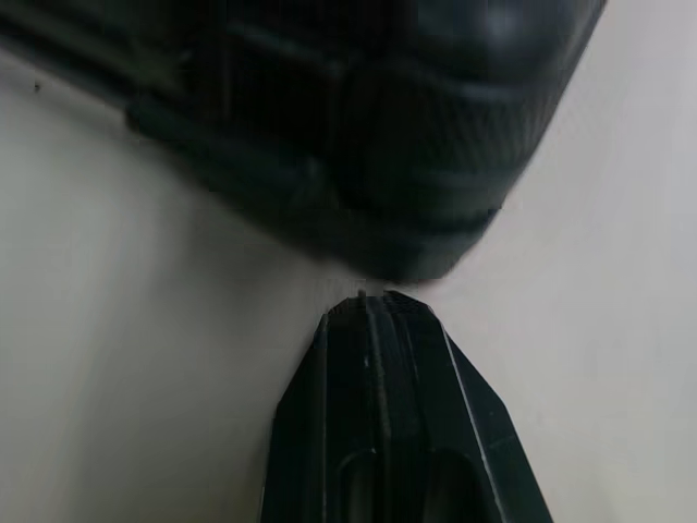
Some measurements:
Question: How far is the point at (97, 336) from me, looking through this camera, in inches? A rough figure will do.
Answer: approx. 3 inches

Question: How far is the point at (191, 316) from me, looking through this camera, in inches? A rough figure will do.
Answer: approx. 4 inches

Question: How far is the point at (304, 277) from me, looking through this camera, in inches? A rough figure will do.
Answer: approx. 4 inches

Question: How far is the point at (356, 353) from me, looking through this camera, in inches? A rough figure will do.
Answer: approx. 3 inches

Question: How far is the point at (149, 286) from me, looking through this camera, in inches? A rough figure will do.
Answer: approx. 4 inches

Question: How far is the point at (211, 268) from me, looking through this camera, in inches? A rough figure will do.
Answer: approx. 4 inches

